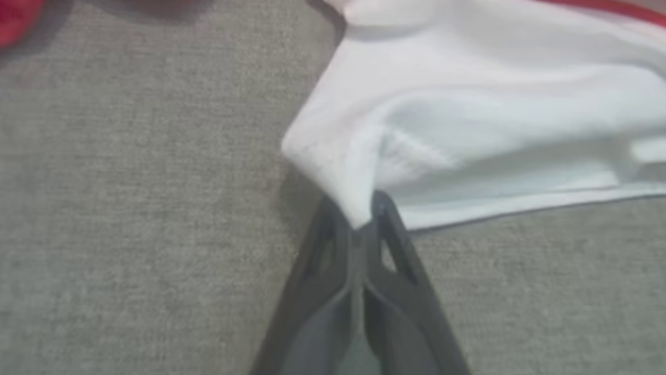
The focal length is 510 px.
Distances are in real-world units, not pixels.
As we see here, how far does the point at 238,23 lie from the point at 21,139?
0.200 feet

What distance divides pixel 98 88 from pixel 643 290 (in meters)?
0.14

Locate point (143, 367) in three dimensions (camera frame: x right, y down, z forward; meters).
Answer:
(-0.035, 0.033, 0.102)

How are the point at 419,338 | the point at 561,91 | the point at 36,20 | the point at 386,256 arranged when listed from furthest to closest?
1. the point at 36,20
2. the point at 561,91
3. the point at 386,256
4. the point at 419,338

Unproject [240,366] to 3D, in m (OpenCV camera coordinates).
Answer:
(-0.018, 0.034, 0.104)

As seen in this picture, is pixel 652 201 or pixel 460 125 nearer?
pixel 460 125

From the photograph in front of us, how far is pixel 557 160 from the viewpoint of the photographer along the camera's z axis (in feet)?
0.39

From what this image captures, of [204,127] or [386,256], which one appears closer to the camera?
[386,256]

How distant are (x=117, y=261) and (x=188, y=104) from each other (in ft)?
0.13

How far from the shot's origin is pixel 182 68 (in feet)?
0.43

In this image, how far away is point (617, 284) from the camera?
0.12 metres

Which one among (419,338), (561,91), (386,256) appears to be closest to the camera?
(419,338)

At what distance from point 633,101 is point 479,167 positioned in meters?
0.04

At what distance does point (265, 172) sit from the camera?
0.400 ft

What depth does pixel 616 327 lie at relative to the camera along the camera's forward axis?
11.6cm

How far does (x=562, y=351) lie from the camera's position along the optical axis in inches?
4.44

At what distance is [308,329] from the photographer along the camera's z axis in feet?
0.24

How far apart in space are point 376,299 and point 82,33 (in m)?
0.11

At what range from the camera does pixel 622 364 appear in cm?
11.3

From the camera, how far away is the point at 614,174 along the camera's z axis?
12.7 cm

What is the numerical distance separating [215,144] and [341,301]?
0.06 metres

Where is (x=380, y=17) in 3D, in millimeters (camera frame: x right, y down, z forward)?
(12, -43, 125)

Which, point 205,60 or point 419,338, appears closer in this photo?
point 419,338
